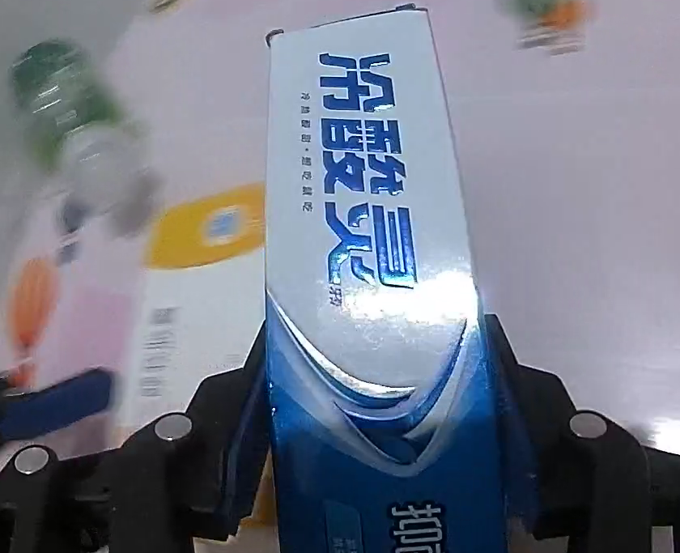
**Report the depth value at pixel <54, 262>.
Options: 14.9 centimeters | 62.1 centimeters | 30.4 centimeters | 127.0 centimeters**
30.4 centimeters

**how far is pixel <661, 487> from pixel <360, 545> in real life
Options: 3.7 centimeters | 5.5 centimeters | 2.5 centimeters | 8.3 centimeters**
5.5 centimeters

**Need to know the nearer one: pixel <47, 420> or pixel <661, 487>.
Options: pixel <661, 487> | pixel <47, 420>**
pixel <661, 487>

**I need to know if pixel <397, 193> is closer than 21 centimeters to the camera.
Options: Yes | No**
Yes

**Which is more close to camera, pixel <582, 44> or pixel <360, 545>?
Options: pixel <360, 545> | pixel <582, 44>**
pixel <360, 545>

